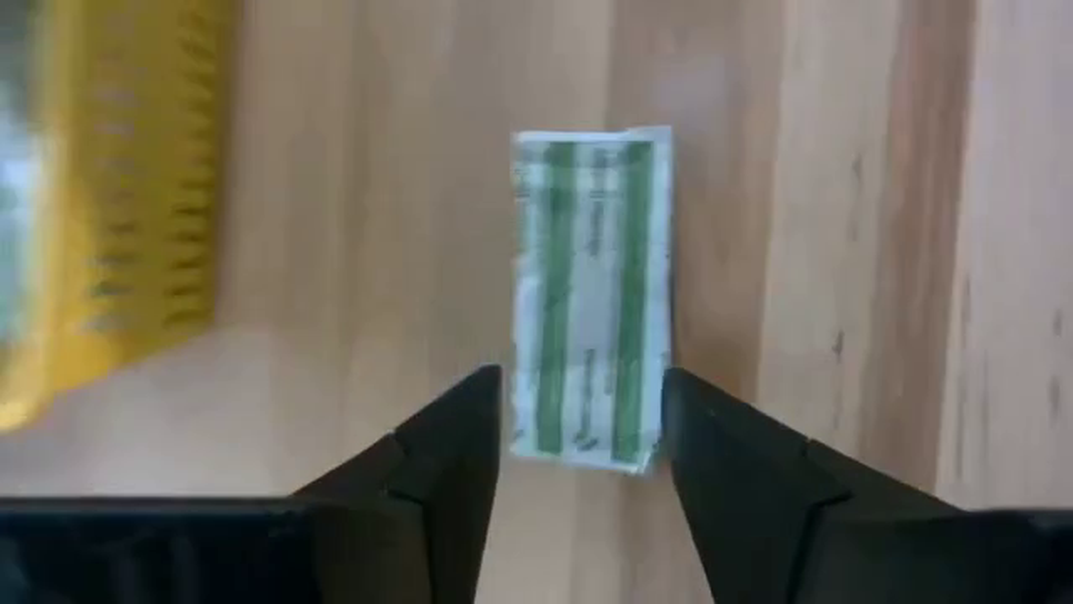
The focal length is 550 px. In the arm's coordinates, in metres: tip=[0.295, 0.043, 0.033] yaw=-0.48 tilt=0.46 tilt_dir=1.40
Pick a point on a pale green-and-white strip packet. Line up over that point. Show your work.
Pale green-and-white strip packet: at (590, 302)
Going straight down, the gripper lands at: (598, 390)
Offset right in the picture ≈ -0.002 m
Offset up in the picture ≈ 0.023 m
Picture right, in the arm's axes = (cos(yaw), sin(yaw)) = (cos(-0.48), sin(-0.48)) = (0.887, -0.462)
Picture up, in the arm's axes = (-sin(yaw), cos(yaw)) = (0.462, 0.887)
Move = offset right × picture right + offset up × picture up = -0.002 × (0.887, -0.462) + 0.023 × (0.462, 0.887) = (0.009, 0.021) m
New position = tip + move = (0.295, 0.043) + (0.009, 0.021) = (0.304, 0.064) m
Distance to move = √(0.009² + 0.021²) = 0.023 m
Lined up before moving (within 0.02 m)? 0.023 ≥ 0.02, so no
